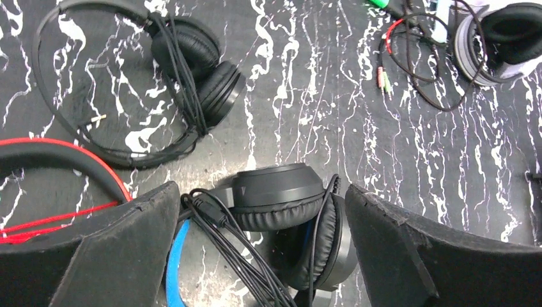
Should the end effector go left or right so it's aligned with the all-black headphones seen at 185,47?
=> left
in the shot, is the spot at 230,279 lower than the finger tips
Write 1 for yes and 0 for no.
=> 1
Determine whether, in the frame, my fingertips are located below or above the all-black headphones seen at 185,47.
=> below
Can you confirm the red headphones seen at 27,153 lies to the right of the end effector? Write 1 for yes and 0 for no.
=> 0
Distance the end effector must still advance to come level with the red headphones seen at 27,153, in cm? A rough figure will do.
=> 6 cm
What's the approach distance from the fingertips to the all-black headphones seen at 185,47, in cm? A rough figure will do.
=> 16 cm
